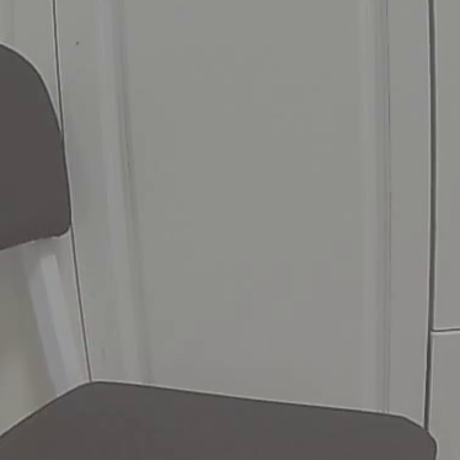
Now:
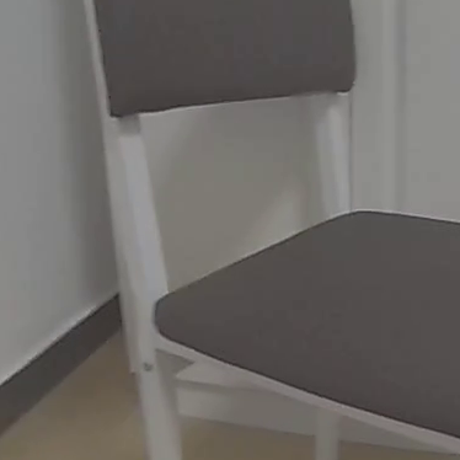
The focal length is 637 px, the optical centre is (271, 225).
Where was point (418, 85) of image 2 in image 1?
[154, 218]
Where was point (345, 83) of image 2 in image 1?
[57, 226]
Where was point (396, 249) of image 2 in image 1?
[125, 454]
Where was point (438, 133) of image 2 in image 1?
[184, 274]
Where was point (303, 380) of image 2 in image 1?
out of view
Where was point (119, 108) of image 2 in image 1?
out of view
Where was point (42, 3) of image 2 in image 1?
out of view
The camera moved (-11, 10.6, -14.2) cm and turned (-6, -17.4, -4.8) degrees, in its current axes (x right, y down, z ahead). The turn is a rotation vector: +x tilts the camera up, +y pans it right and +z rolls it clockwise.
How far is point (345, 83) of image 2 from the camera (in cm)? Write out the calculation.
In image 1: (57, 226)
Lens distortion: too large to triangulate
Depth by eye ≈ 79.6 cm
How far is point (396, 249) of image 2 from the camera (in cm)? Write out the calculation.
In image 1: (125, 454)
Lens distortion: too large to triangulate
Depth by eye ≈ 68.1 cm
